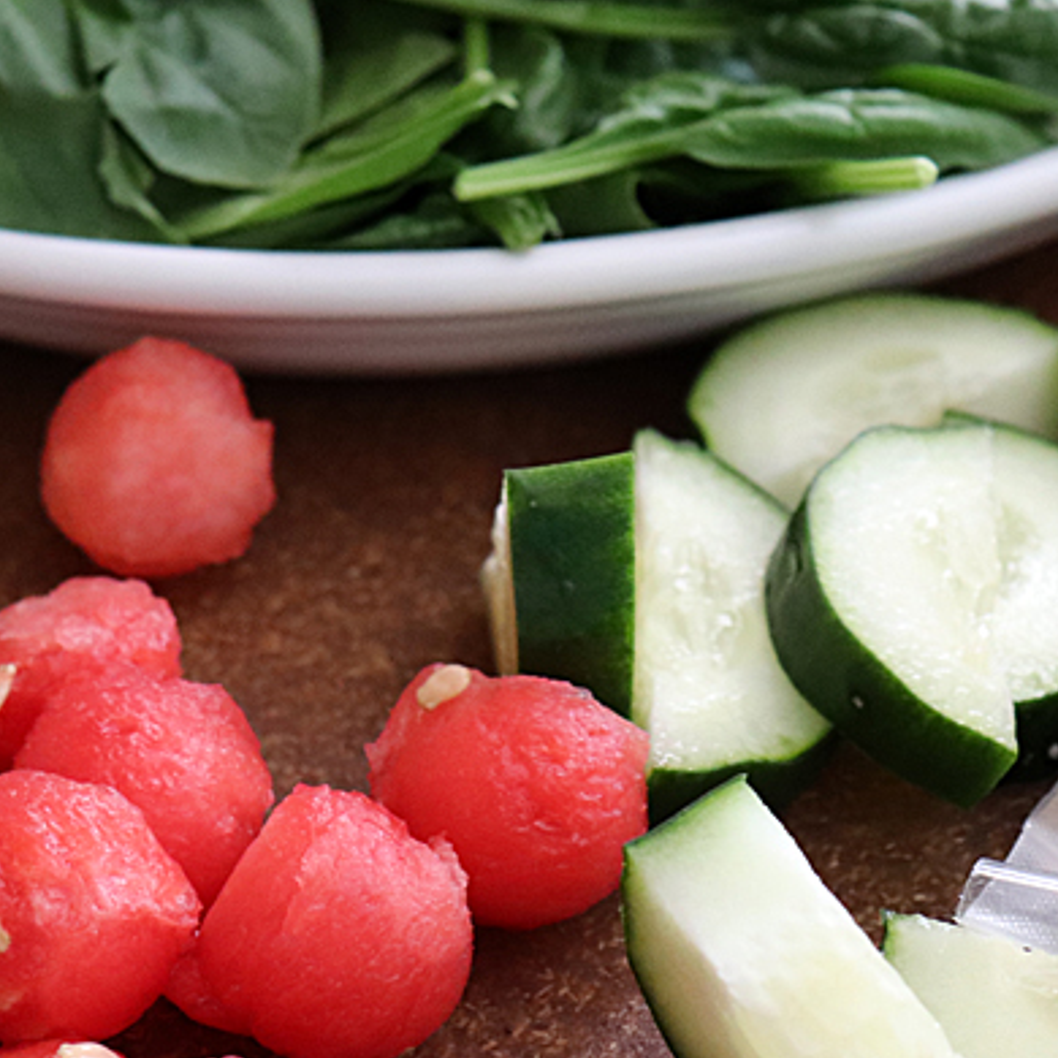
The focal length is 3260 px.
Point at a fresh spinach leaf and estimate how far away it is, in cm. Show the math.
Position in the image: (758, 134)
Opposite edges: (459, 177), (1040, 134)
Size in pixels = √((1040 − 459)² + (177 − 134)²) = 583 px
Physical size ≈ 7.0 cm
Depth = focal length × physical size / size in pixels = 3260 × 7.0 / 583 = 39.1 cm
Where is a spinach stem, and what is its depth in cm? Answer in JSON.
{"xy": [505, 1], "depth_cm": 42.0}
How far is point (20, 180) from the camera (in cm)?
39.8
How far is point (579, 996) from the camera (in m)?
0.341
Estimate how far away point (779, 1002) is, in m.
0.309
